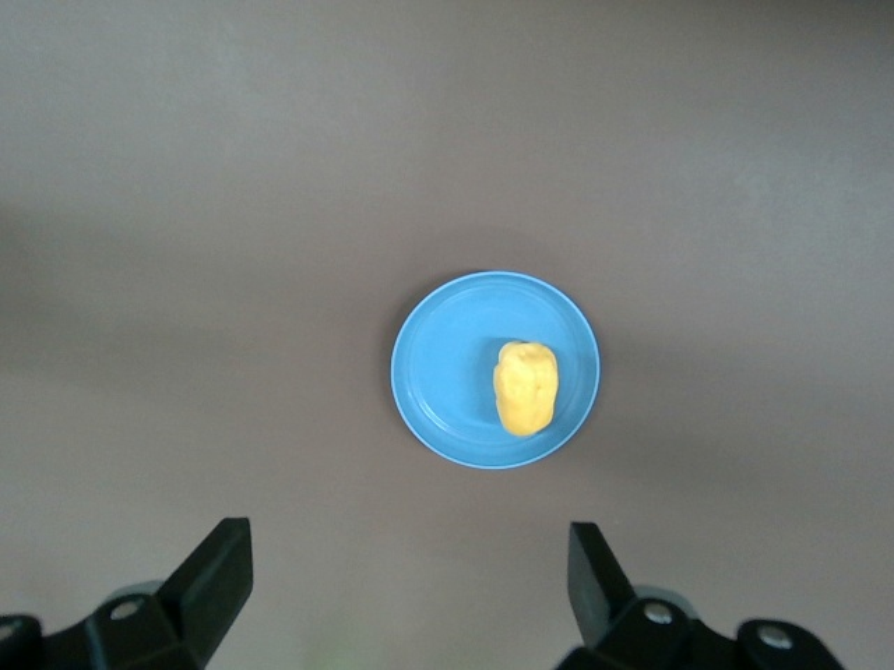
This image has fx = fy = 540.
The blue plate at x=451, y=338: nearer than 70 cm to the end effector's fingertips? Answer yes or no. yes
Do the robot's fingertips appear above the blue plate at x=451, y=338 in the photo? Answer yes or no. no
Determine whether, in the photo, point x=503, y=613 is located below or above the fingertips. below
